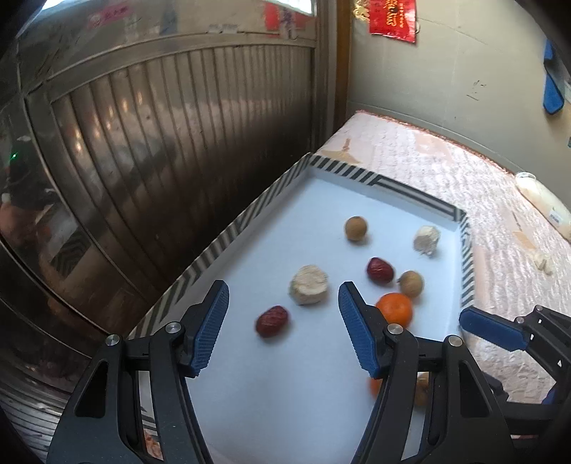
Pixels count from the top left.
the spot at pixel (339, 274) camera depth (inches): 8
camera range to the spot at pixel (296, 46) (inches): 14
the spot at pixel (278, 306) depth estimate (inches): 6
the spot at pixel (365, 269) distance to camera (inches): 8
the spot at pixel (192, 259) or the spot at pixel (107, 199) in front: spot at pixel (107, 199)
